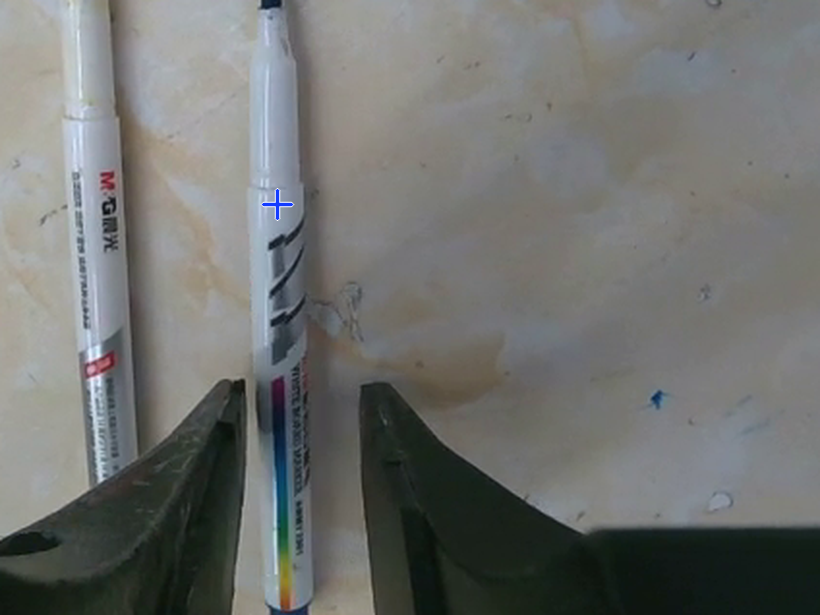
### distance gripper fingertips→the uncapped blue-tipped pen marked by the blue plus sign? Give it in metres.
0.04

